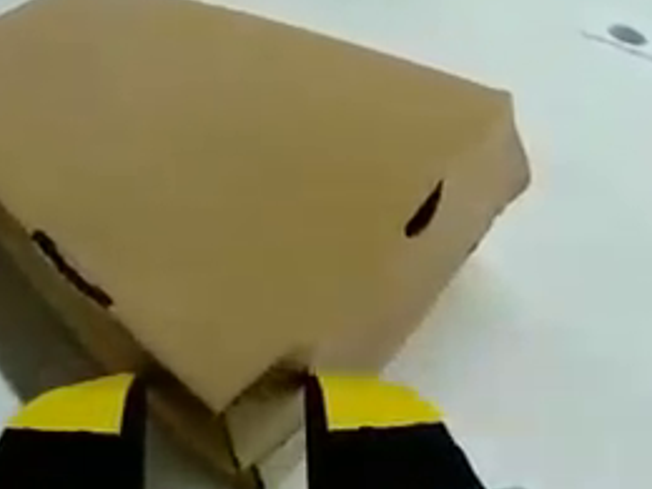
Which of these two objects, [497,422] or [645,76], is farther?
[645,76]

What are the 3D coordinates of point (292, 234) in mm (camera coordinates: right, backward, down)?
(-9, -136, -3)

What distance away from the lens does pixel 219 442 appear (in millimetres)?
121

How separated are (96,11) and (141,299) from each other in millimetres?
193

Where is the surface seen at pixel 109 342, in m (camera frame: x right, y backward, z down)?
(-0.057, -0.133, 0.028)

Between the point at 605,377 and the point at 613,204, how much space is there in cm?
11.4

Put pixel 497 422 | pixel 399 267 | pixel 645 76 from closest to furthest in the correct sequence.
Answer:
pixel 399 267 < pixel 497 422 < pixel 645 76

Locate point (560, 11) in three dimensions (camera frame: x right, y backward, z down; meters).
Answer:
(0.245, -0.455, -0.215)

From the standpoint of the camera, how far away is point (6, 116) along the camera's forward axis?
176mm

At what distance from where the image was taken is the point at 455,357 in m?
0.218

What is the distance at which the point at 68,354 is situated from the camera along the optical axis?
0.215 metres

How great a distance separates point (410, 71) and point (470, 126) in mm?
37

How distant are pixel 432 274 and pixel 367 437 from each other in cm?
7.8

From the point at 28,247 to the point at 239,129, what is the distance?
77 mm

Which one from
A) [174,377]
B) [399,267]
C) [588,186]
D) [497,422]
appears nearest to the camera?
[174,377]

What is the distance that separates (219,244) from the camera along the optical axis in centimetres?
13.3

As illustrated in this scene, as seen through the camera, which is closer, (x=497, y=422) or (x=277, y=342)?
(x=277, y=342)

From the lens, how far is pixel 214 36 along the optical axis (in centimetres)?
21.1

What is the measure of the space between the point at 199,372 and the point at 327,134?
0.086m

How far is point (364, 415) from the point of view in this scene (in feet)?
0.320

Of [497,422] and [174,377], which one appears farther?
[497,422]

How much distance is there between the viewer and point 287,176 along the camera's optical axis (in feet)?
0.491

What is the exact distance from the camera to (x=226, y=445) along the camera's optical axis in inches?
4.71
